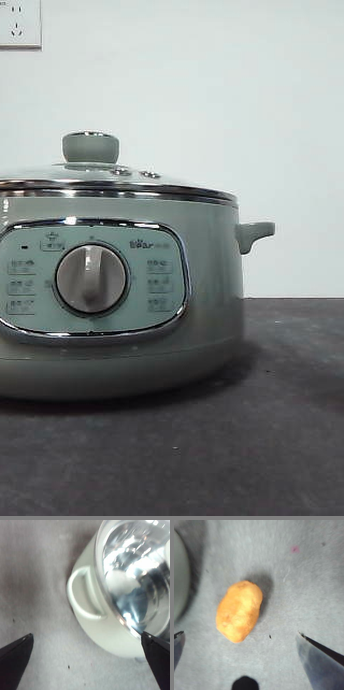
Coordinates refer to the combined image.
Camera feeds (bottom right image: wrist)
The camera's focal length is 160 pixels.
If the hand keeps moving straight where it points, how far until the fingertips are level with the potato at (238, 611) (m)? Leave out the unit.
0.082

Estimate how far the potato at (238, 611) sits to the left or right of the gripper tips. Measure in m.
left by 0.006

